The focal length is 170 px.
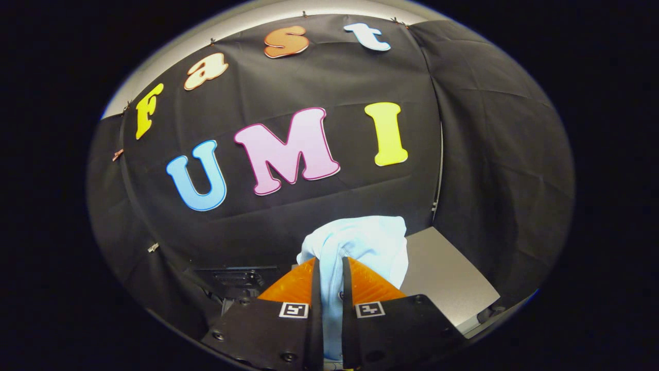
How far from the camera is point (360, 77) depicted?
21.33 inches

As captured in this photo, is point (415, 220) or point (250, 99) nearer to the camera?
point (250, 99)

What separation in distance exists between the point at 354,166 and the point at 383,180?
0.155m

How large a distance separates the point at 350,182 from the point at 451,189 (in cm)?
57.3

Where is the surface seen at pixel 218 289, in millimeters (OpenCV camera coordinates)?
(-422, 406, 402)

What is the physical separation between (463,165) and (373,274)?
85.1 centimetres

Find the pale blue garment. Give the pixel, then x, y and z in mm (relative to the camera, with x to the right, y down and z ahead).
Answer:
(360, 242), at (25, 54, 150)

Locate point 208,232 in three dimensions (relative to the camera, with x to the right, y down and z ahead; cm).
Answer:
(-62.2, 22.9, 64.6)

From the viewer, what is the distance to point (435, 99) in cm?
62.7

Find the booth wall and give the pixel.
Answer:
(489, 154)

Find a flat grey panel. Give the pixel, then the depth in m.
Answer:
[442, 273], 0.259 m

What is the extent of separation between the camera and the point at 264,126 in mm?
557

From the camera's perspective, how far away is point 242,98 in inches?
19.40

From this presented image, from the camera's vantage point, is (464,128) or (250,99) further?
(464,128)

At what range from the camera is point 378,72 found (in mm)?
539

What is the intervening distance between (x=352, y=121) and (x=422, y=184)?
50.8cm

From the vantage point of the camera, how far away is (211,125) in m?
0.499

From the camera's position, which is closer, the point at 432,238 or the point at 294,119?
the point at 432,238

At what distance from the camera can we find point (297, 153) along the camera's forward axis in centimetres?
62.3

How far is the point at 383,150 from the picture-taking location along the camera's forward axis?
0.679 metres
